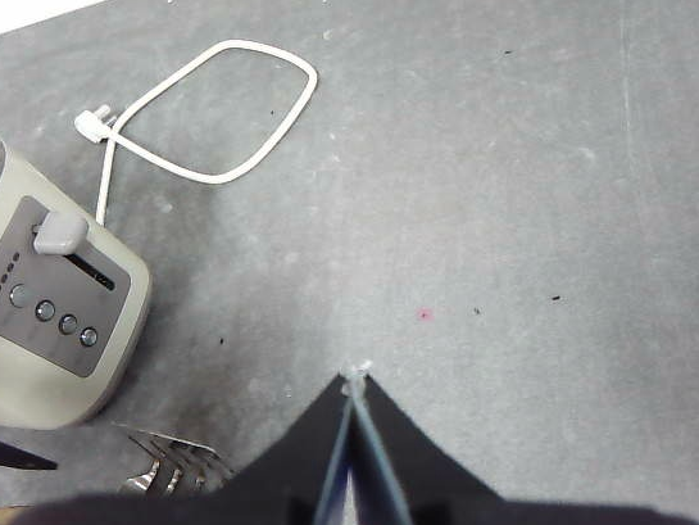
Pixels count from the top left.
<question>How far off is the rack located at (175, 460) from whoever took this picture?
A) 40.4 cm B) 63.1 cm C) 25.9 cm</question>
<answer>A) 40.4 cm</answer>
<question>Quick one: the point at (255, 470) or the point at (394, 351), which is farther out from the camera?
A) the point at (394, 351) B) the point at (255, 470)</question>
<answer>A) the point at (394, 351)</answer>
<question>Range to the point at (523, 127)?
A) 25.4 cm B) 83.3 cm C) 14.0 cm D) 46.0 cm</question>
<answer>D) 46.0 cm</answer>
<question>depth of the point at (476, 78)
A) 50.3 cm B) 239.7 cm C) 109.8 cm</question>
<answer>A) 50.3 cm</answer>
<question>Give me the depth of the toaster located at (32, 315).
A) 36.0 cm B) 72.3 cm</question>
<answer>A) 36.0 cm</answer>
